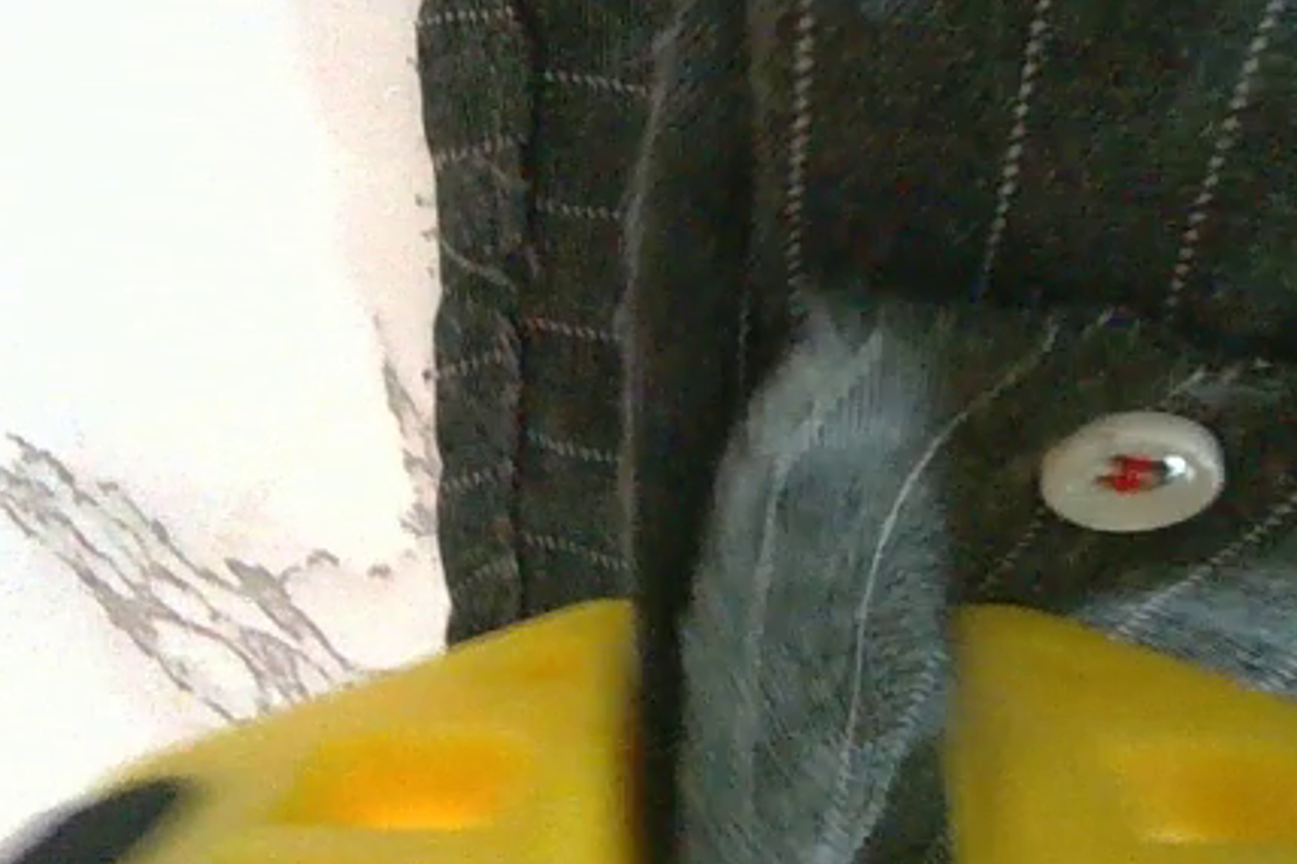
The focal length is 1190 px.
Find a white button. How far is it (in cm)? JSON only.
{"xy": [1134, 471], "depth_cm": 8.6}
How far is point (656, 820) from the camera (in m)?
0.079
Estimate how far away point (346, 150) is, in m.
0.111
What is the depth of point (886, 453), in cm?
8.1
